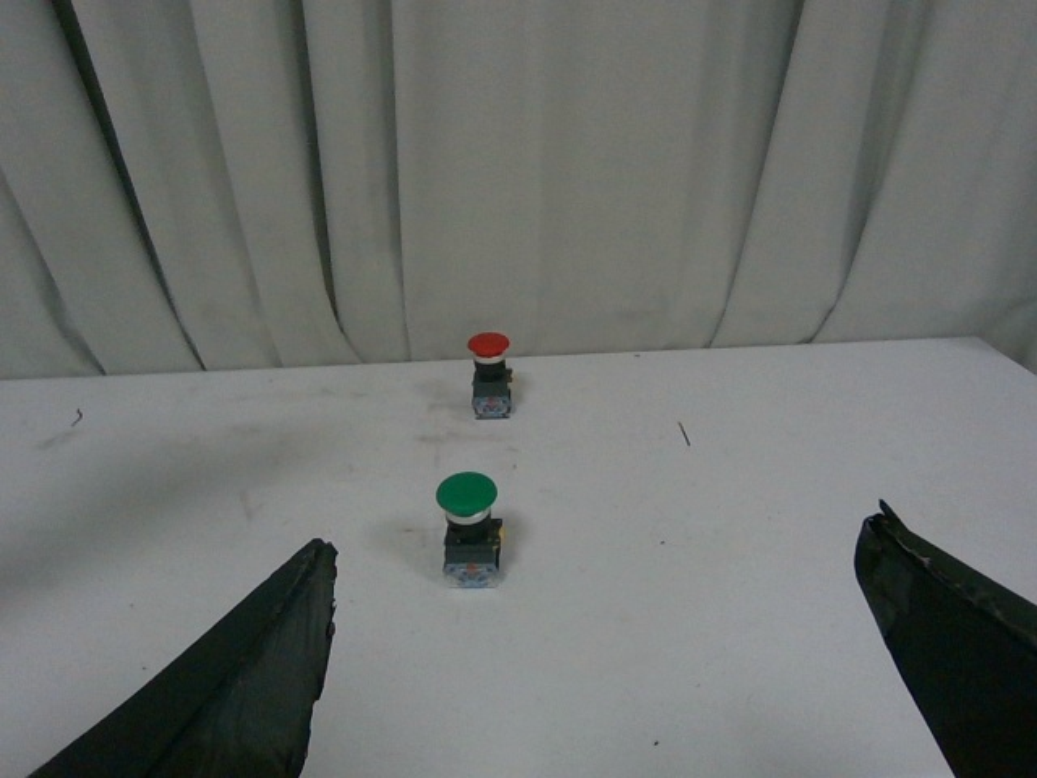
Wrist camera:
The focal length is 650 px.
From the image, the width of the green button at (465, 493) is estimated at 37 millimeters.
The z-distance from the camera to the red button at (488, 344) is 579 millimeters.
